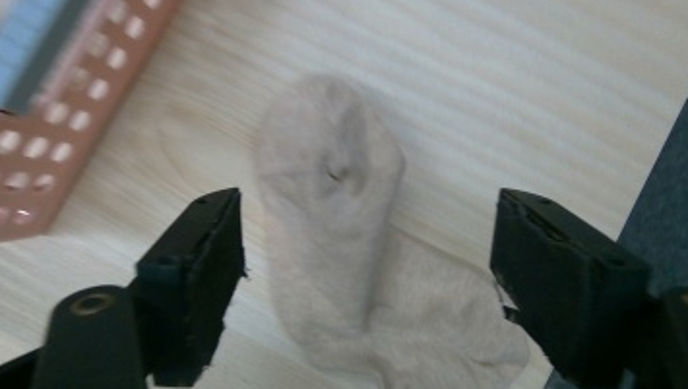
<question>I need the actual distance from the surface at (363, 167) to the surface at (245, 140), not the on-screen one. (Unit: centimeters)</question>
<answer>approximately 5.6 cm</answer>
<question>What's the 3D distance the surface at (183, 326) to the surface at (8, 209)? (Unit: centimeters)</question>
<answer>approximately 13.3 cm</answer>
<question>Where along the depth axis is the surface at (183, 326), counting from the camera? (Unit: centimeters)</question>
<answer>approximately 6.9 cm</answer>
<question>between the surface at (0, 206) and the surface at (427, 258) which is further from camera</question>
<answer>the surface at (427, 258)</answer>
<question>depth check: the surface at (309, 26) beyond the surface at (8, 209)?</question>
<answer>yes</answer>
<question>Checking: how far is the surface at (363, 167) from my camera right now? (Unit: centimeters)</question>
<answer>approximately 19.6 cm</answer>
